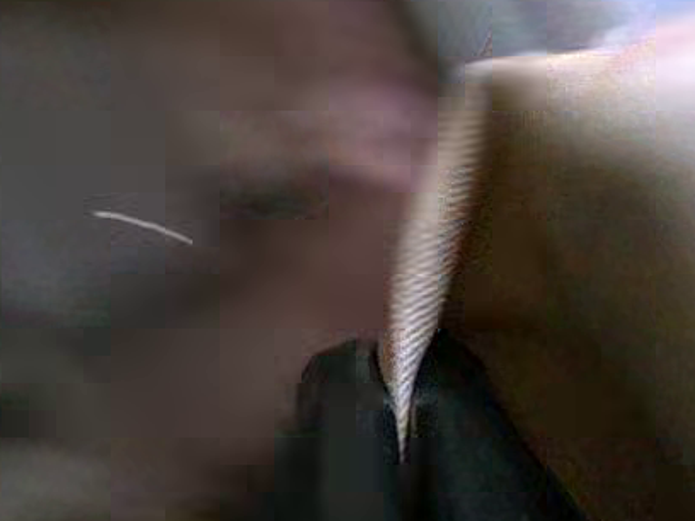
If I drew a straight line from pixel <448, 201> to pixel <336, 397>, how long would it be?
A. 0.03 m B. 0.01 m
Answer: A
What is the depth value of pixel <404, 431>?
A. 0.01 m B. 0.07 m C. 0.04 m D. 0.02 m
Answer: B
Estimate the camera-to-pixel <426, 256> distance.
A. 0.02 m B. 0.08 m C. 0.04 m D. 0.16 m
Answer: B
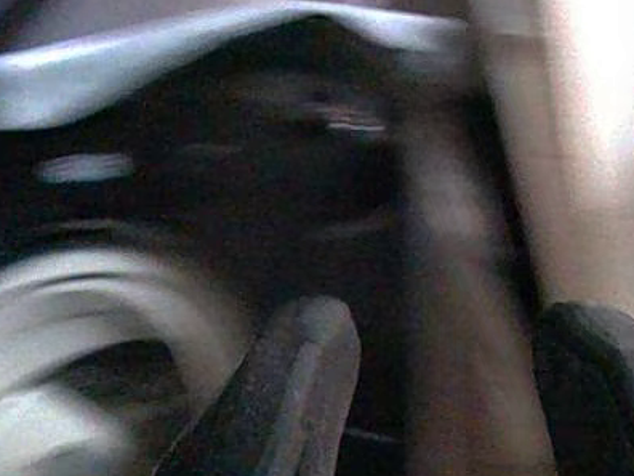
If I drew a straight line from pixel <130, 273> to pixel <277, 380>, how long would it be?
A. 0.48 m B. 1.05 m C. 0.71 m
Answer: A
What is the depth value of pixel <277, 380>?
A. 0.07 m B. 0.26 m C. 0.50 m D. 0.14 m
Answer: A
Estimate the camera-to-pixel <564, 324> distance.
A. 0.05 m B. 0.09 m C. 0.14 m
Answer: B
